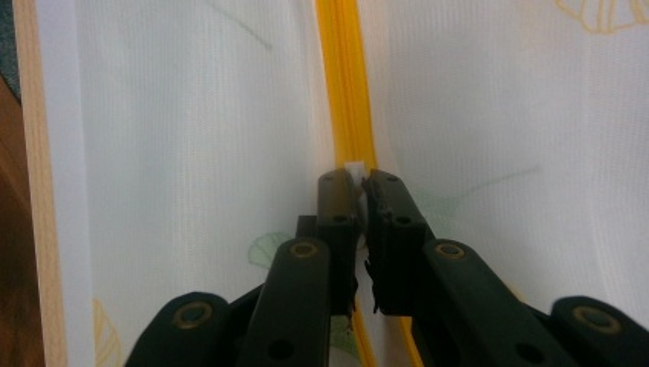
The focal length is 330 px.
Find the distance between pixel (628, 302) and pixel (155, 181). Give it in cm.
About 16.6 cm apart.

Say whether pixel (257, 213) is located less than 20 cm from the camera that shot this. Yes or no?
Yes

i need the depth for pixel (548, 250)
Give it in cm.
I'd say 10.4 cm.

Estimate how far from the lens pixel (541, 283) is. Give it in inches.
4.2 in or so.

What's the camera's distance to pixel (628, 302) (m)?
It's about 0.106 m away.

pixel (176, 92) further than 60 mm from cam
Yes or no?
Yes

